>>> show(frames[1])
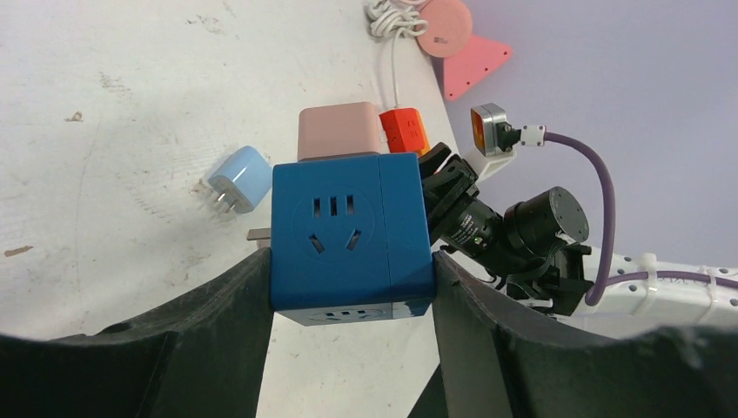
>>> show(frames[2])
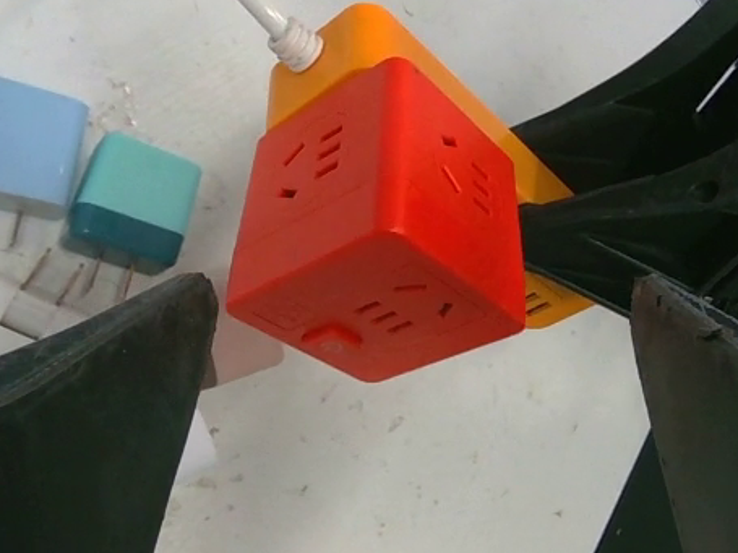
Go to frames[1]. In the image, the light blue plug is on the left.
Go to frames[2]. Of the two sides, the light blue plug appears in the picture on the left.
